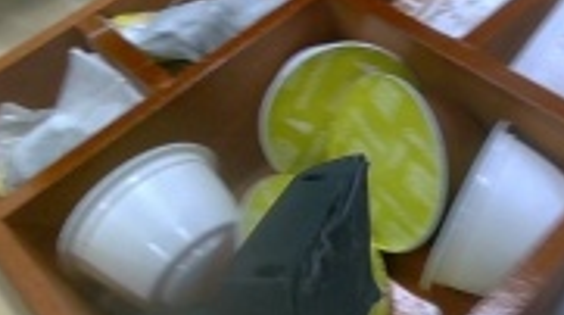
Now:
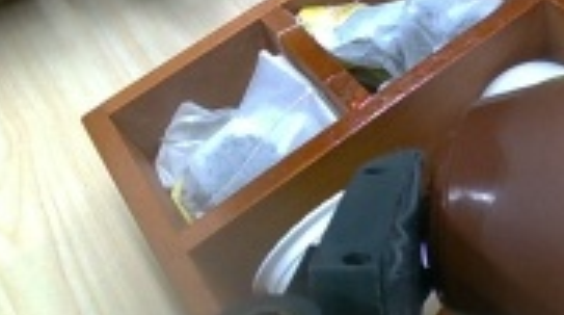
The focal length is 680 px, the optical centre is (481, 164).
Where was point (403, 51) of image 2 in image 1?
[204, 42]
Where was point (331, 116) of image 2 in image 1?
[138, 98]
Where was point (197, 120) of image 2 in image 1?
[17, 119]
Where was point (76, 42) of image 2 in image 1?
out of view
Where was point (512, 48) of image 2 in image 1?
[301, 34]
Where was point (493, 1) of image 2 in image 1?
out of view
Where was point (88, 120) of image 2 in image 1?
out of view
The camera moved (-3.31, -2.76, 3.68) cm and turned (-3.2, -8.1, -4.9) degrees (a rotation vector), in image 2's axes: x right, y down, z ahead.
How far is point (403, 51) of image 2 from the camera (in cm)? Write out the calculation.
Same point in image 1: (204, 42)
Lens distortion: small
With the camera's turn undone = (204, 42) rotated by (3.2, 8.1, 4.9) degrees = (320, -10)
Shift in x = 320 - 403 = -83 px
Pixels from centre = 320 - 481 = -161 px
Depth = (focal length · move right - pixels from centre · move ahead) / shift = (680 · (-3.31) - (-161) · 3.68) / (-83) = (-2250.8 - (-592.48)) / (-83) = -1658.32 / (-83) = 20.0 cm
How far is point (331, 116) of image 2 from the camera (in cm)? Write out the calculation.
Same point in image 1: (138, 98)
Lens distortion: small
With the camera's turn undone = (138, 98) rotated by (3.2, 8.1, 4.9) degrees = (257, 41)
Shift in y = 41 - 116 = -75 px
Pixels from centre = 41 - 164 = -123 px
Depth = (focal length · move down - pixels from centre · move ahead) / shift = (680 · (-2.76) - (-123) · 3.68) / (-75) = (-1876.8 - (-452.64)) / (-75) = -1424.16 / (-75) = 19.0 cm
